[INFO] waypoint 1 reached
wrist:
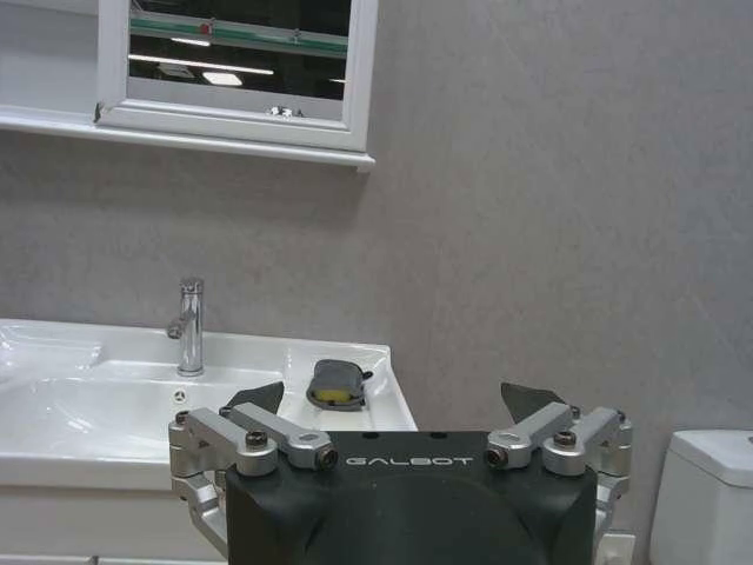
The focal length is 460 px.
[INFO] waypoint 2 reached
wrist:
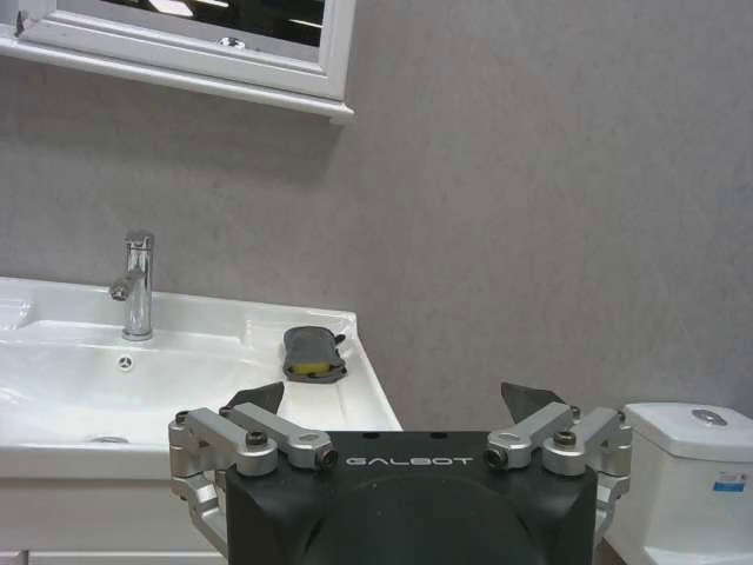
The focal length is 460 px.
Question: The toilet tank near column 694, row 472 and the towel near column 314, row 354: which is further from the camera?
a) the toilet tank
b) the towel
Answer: a) the toilet tank

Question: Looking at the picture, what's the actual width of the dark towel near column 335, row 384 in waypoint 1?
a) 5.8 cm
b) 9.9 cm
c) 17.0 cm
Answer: b) 9.9 cm

